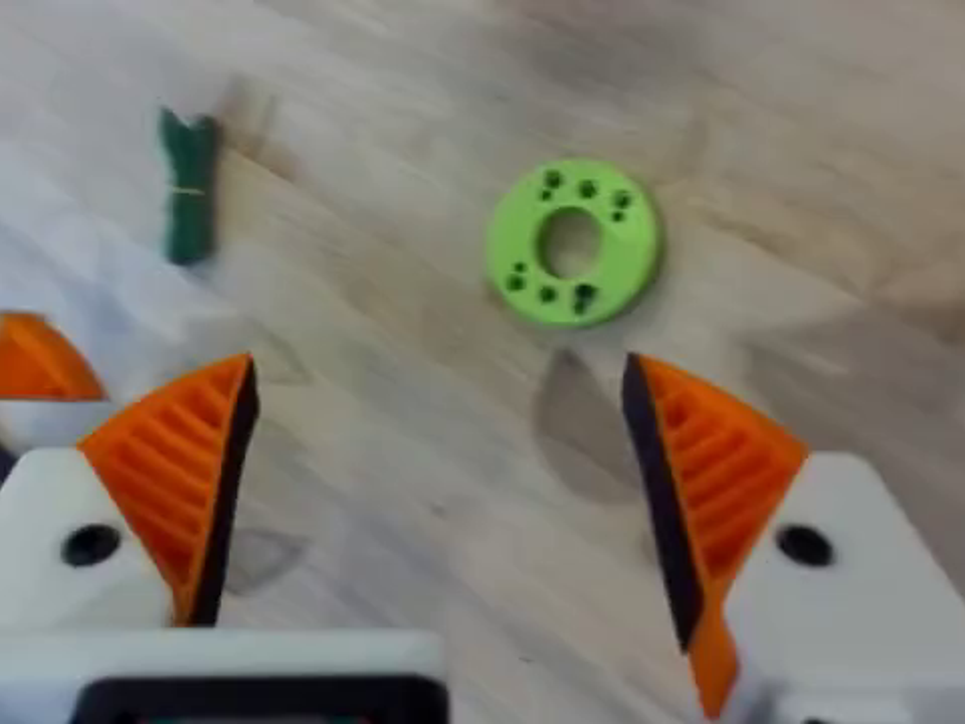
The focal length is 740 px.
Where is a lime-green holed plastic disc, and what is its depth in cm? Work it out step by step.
Pixel: (584, 184)
Endpoints: (487, 242), (660, 242)
Apparent span = 660 - 487 = 173 px
Physical span ~ 9.0 cm
Distance from the camera = focal length * physical span / apparent span = 740 * 9.0 / 173 = 38.5 cm
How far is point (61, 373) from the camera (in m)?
0.32
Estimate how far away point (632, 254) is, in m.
0.37
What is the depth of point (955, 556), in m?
0.34
